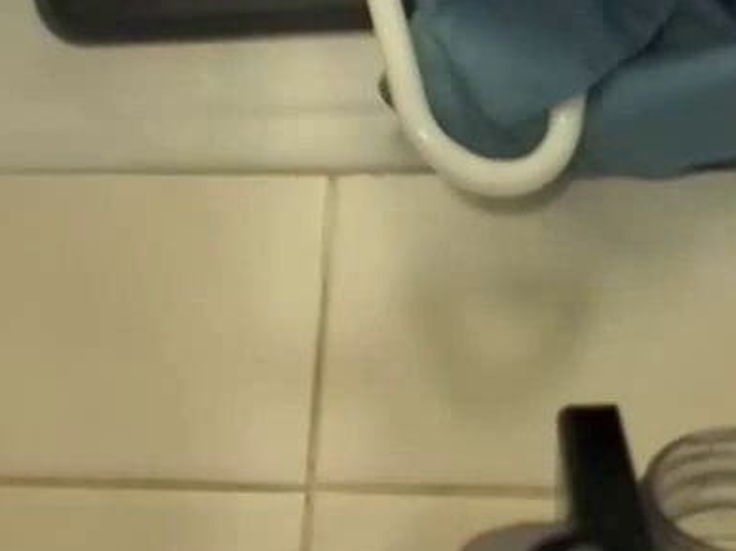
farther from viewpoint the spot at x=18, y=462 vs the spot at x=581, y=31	spot at x=18, y=462
